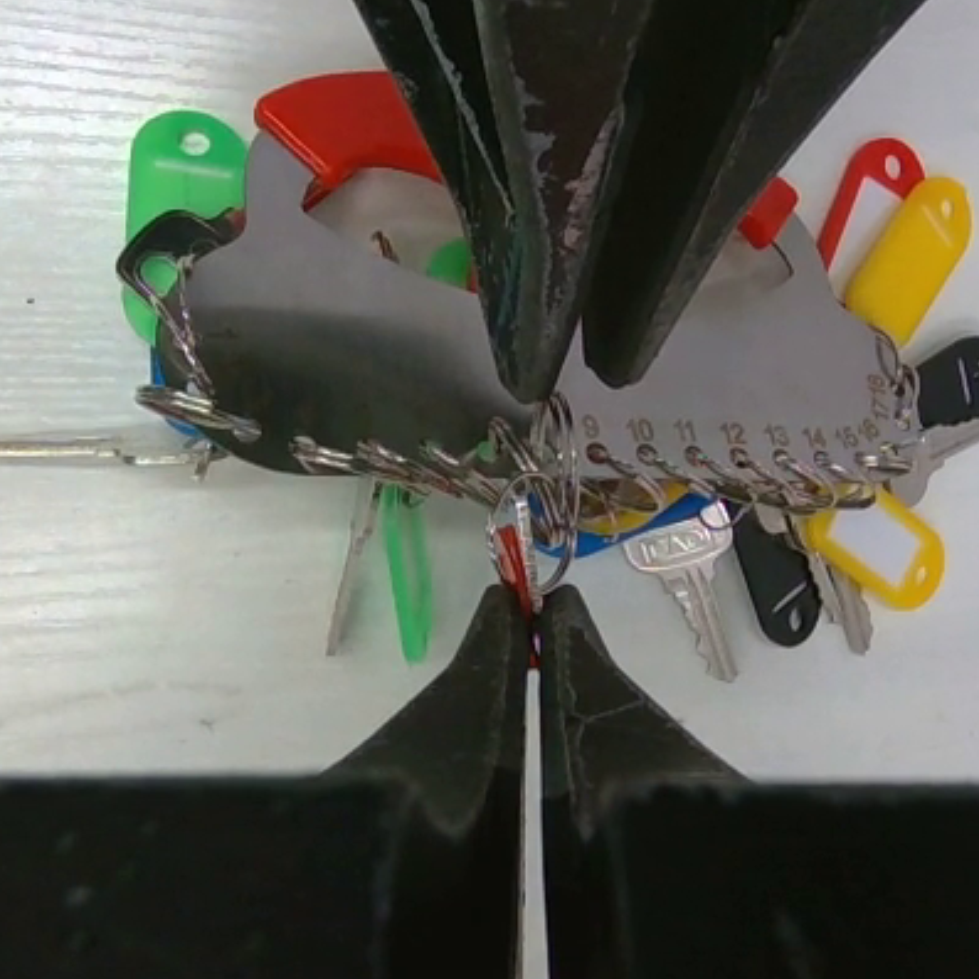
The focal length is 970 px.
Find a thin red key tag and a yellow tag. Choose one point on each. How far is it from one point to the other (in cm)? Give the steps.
Thin red key tag: pixel (886, 161), depth: about 22.7 cm
Yellow tag: pixel (921, 247), depth: about 22.4 cm
Difference across the image: about 2.2 cm
Depth difference = 22.7 - 22.4 = 0.3 cm
Distance = sqrt(difference across the image^2 + depth difference^2) = sqrt(2.2^2 + 0.3^2) = 2.2 cm
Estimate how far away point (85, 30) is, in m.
0.177
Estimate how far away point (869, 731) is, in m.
0.245
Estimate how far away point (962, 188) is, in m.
0.229
